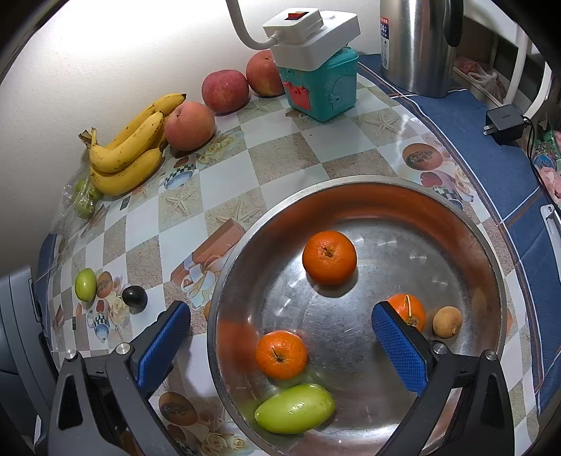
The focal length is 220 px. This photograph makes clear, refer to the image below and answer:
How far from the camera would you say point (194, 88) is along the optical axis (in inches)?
11.49

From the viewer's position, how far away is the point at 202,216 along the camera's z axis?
221mm

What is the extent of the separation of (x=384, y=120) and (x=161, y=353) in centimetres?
30.3

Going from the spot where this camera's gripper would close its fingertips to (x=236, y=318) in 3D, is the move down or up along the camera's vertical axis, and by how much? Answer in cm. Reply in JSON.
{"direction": "down", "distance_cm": 2.3}

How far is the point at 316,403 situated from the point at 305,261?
101mm

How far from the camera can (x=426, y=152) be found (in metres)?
0.184

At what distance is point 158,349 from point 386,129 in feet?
0.939

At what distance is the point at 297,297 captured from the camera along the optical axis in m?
0.170

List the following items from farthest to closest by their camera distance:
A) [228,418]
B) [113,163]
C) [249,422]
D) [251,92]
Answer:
1. [251,92]
2. [113,163]
3. [228,418]
4. [249,422]

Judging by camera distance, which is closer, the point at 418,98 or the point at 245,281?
the point at 245,281

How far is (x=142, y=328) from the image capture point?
0.636 feet

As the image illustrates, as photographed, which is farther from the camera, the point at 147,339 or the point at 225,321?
the point at 225,321

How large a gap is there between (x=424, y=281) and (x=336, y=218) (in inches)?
3.67

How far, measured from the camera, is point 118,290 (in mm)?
222

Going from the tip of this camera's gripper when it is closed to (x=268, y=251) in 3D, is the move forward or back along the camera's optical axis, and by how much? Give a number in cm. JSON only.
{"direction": "forward", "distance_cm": 4.1}

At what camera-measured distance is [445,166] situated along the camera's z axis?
17.3cm

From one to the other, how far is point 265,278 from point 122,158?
0.277 meters

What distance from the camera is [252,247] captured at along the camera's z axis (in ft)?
0.534

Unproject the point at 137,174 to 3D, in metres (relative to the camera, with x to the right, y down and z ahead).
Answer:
(-0.213, -0.100, 0.261)

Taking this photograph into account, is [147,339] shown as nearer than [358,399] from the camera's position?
Yes

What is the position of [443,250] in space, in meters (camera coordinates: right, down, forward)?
(0.139, 0.008, 0.145)

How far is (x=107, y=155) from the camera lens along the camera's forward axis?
9.33 inches

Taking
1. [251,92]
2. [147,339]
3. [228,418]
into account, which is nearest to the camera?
[147,339]

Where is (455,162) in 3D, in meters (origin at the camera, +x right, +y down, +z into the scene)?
(0.200, -0.090, 0.171)

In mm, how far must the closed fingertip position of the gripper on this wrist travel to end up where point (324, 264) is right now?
38

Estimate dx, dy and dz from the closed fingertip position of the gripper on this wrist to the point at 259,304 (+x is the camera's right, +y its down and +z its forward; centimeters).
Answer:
(-1.7, 1.5, 4.0)

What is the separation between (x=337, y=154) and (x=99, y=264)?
36.9cm
